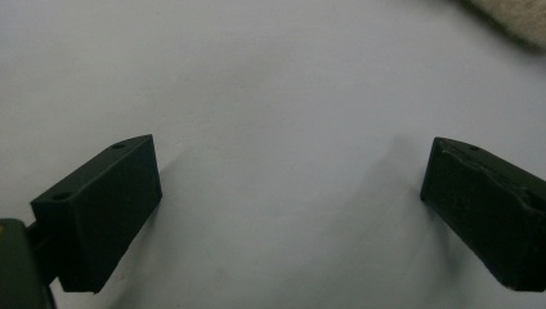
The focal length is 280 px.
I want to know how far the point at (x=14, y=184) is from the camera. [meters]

Maybe 0.097 m.

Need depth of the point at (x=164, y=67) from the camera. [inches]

About 4.7 in from the camera.

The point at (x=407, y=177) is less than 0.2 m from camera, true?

Yep.

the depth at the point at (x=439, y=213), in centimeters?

8.0 cm from the camera.

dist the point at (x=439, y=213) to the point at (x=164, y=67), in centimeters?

Around 11.6 cm.

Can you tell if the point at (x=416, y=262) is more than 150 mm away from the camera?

Nope.

